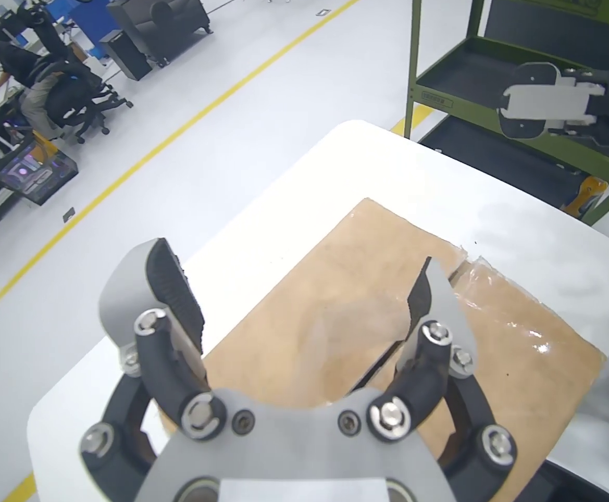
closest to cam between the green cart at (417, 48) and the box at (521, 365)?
box
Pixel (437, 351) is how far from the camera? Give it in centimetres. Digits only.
7.8
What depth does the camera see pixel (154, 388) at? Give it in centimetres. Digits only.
6.6
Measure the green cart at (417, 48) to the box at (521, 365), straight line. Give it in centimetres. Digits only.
89.1
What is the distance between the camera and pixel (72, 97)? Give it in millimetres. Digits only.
2123
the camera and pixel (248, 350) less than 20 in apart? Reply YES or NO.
YES
